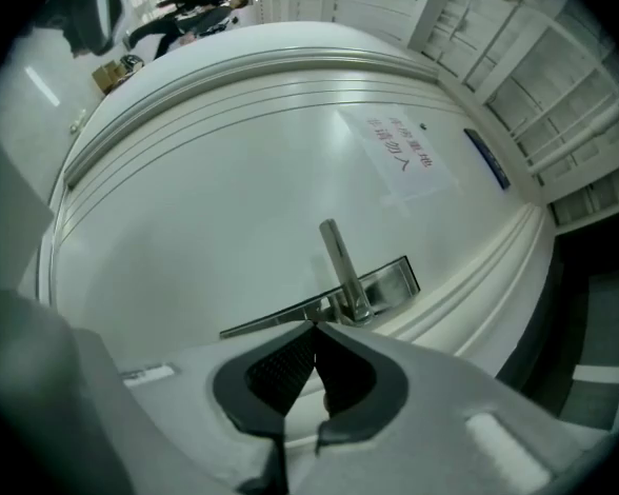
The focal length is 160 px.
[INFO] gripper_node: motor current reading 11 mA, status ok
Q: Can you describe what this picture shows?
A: A wide-angle view past a gripper with black fingertips shows a white door with a metal lever handle and a paper sign with Chinese writing taped to it.
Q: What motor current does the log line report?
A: The log line reports a motor current of 11 mA.
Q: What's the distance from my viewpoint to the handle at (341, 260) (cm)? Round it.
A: 18
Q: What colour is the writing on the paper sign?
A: Red or pinkish red
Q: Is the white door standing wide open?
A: No, the door looks closed.
